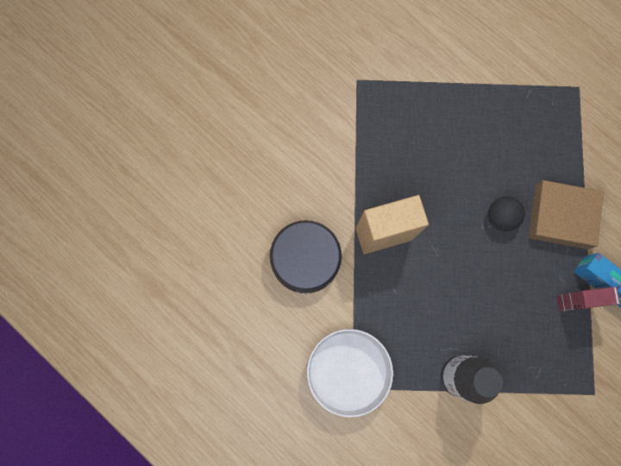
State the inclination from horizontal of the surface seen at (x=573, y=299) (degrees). roughly 90°
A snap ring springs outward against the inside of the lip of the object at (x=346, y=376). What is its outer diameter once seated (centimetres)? roughly 9 cm
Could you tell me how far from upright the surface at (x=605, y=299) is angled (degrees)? roughly 90°
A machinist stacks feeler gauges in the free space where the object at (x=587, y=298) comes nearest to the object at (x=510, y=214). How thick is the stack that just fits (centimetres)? roughly 9 cm
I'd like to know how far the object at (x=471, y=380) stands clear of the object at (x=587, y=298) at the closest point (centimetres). roughly 12 cm
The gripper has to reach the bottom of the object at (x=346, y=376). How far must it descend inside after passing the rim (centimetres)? roughly 3 cm
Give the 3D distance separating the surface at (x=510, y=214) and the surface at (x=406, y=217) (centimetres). roughly 15 cm
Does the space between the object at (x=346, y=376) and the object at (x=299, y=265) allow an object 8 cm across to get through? no
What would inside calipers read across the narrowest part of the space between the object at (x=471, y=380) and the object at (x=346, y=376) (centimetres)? roughly 6 cm
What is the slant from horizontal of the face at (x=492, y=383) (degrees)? roughly 0°
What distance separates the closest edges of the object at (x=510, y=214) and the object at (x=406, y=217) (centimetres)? roughly 10 cm
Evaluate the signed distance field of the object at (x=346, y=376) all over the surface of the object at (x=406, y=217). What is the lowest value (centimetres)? roughly 9 cm
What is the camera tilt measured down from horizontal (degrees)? roughly 80°
